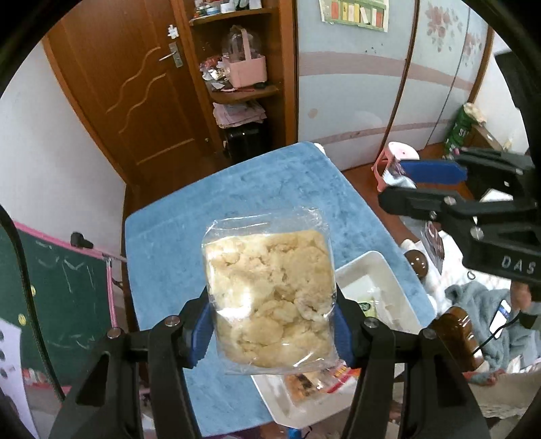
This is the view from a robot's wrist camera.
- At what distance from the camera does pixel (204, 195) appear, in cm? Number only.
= 56.6
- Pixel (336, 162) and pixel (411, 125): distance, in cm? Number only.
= 75.8
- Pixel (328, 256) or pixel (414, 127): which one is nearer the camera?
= pixel (328, 256)
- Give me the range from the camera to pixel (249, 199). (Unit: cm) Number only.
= 54.8
